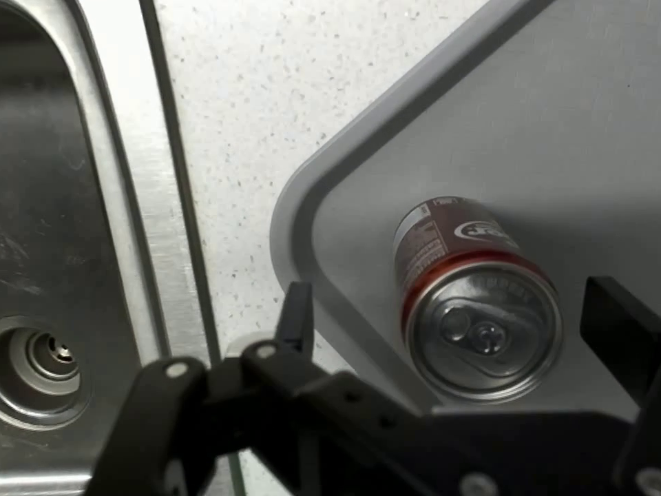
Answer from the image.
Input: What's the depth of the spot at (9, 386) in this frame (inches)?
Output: 19.6 in.
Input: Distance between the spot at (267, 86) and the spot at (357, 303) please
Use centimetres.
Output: 12.5 cm.
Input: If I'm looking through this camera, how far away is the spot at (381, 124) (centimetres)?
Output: 23.9 cm.
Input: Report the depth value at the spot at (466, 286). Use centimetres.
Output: 16.5 cm.
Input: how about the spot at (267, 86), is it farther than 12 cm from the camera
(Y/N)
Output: Y.
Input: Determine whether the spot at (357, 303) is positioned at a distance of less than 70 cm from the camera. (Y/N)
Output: Y.
